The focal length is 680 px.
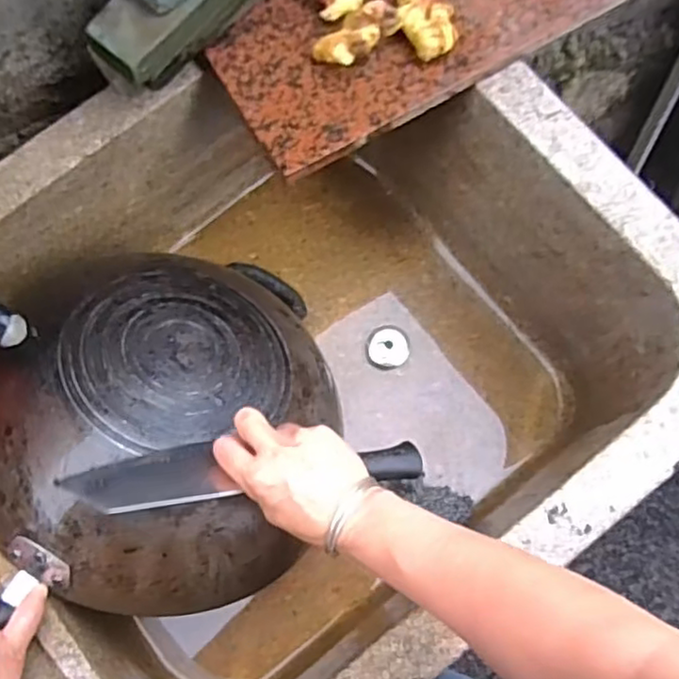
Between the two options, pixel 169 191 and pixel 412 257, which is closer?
pixel 169 191

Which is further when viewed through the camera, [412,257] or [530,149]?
[412,257]

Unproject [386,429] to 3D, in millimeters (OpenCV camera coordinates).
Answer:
(49, 104, 758)

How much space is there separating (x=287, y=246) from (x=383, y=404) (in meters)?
0.219

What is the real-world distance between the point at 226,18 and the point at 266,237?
0.270 meters

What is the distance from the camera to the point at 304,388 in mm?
586

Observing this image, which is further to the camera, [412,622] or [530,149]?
[530,149]

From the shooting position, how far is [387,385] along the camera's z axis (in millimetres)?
784

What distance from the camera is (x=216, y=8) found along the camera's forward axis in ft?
1.917

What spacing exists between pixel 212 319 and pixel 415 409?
29.7cm

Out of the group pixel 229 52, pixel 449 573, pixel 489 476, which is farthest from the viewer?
pixel 489 476

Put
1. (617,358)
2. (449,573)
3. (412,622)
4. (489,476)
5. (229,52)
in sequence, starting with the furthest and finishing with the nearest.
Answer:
(489,476), (617,358), (229,52), (412,622), (449,573)

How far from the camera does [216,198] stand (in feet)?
2.694

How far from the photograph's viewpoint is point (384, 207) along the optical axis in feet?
2.812

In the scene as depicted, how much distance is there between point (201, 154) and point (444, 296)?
315 mm

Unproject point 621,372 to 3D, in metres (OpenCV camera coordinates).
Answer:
(0.266, 0.038, 0.688)

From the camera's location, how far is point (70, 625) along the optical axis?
0.491 meters

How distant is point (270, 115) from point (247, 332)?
0.181 metres

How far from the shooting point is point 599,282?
2.204 ft

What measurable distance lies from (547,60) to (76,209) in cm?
85.5

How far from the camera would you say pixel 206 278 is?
611 millimetres

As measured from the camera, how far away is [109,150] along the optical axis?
24.04 inches

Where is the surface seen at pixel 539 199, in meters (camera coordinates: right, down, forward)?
(0.176, -0.120, 0.670)
